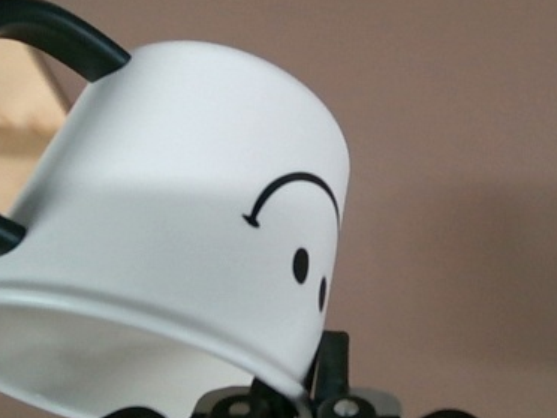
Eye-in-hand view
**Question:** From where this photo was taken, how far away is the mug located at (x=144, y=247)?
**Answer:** 0.119 meters

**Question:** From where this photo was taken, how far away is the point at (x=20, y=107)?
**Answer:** 0.533 meters

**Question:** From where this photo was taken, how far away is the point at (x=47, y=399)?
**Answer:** 0.168 meters

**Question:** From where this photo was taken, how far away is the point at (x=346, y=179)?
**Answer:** 0.173 meters

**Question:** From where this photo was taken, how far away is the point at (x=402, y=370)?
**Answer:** 0.429 meters

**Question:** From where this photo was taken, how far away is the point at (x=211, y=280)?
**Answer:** 0.121 meters

